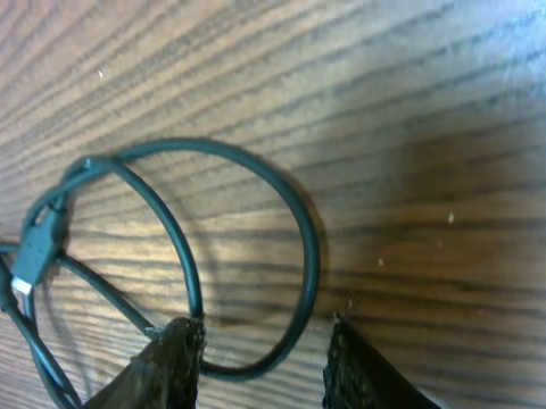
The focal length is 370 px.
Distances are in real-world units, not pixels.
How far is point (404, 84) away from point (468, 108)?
0.01 meters

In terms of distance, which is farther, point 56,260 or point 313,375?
point 56,260

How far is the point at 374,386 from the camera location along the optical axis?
0.06m

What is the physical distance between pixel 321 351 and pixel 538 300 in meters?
0.05

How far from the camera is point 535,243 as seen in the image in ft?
0.26

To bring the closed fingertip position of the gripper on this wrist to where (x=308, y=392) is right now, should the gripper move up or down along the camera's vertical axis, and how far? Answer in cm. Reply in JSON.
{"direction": "down", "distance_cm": 2.1}

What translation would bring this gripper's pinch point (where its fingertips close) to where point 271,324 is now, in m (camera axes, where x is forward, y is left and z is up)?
(0.015, -0.001, -0.001)

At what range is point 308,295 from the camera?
99 millimetres

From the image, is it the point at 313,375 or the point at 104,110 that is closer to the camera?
the point at 313,375

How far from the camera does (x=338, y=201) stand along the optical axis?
0.10m

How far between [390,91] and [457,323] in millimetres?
57

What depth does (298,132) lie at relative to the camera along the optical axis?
0.10m

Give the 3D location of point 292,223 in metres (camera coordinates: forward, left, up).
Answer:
(0.103, -0.005, -0.005)

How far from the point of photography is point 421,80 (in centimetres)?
8.3

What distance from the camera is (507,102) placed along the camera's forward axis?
0.08 m

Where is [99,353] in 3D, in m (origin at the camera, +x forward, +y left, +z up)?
(0.148, 0.070, -0.061)

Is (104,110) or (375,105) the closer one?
(375,105)

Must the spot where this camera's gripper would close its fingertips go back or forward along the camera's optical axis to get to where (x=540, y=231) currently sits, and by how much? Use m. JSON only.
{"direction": "back", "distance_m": 0.017}

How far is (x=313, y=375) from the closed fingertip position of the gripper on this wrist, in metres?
0.02

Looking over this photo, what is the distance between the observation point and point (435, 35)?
3.19 inches

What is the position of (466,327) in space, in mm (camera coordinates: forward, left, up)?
(87, -45, -29)

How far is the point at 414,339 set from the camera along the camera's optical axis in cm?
9.2

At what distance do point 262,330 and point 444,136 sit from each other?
0.07 meters

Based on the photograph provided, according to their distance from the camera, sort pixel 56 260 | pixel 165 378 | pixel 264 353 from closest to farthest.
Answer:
pixel 165 378, pixel 264 353, pixel 56 260

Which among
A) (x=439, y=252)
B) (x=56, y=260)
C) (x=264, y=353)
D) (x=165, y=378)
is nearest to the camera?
(x=165, y=378)

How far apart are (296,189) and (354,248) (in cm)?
2.2

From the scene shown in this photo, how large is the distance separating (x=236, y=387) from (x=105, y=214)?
77mm
